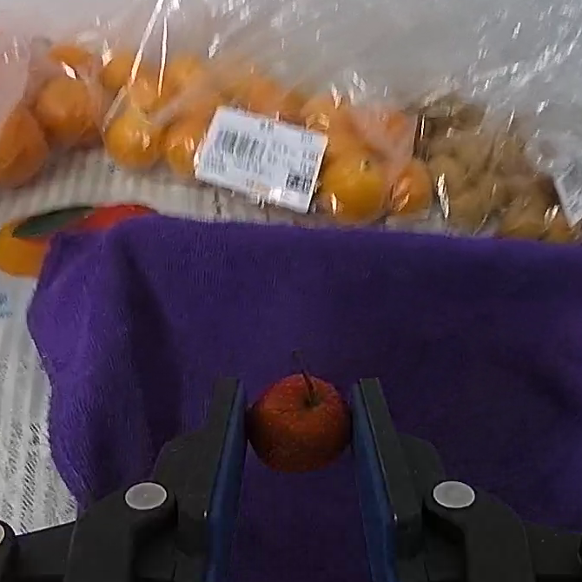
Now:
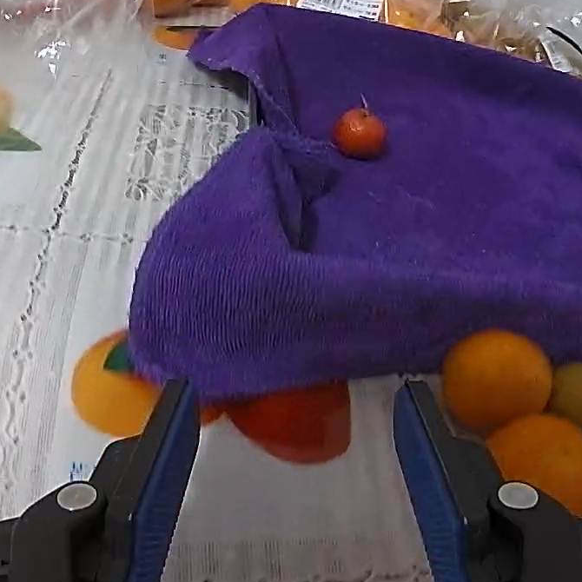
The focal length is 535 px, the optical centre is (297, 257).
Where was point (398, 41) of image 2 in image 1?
[333, 252]
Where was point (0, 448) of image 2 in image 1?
out of view
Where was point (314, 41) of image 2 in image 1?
[205, 276]
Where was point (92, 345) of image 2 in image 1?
out of view
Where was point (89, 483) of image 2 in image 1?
on the gripper
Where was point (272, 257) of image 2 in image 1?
out of view
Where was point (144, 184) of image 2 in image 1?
out of view
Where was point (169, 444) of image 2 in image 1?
on the gripper
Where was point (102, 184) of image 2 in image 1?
out of view
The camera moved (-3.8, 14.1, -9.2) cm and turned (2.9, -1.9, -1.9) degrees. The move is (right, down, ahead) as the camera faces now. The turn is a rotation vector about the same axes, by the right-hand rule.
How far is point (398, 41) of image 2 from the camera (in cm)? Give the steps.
Same point in image 1: (333, 252)
Lens distortion: too large to triangulate
Depth by eye ~ 30.1 cm
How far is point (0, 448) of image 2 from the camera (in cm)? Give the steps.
Same point in image 1: out of view, so can't triangulate
Depth by eye ~ 12.4 cm
